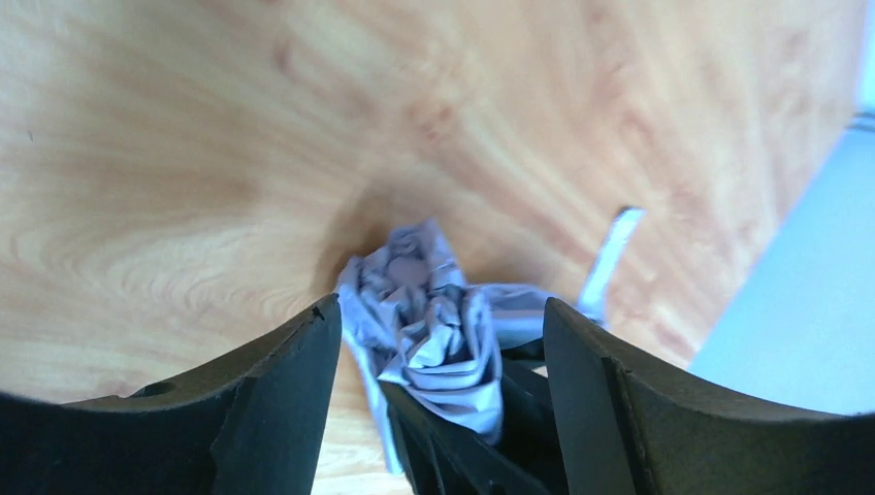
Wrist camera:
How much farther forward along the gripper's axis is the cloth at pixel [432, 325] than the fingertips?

The cloth at pixel [432, 325]: 9 mm.

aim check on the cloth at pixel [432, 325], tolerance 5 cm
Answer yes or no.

yes

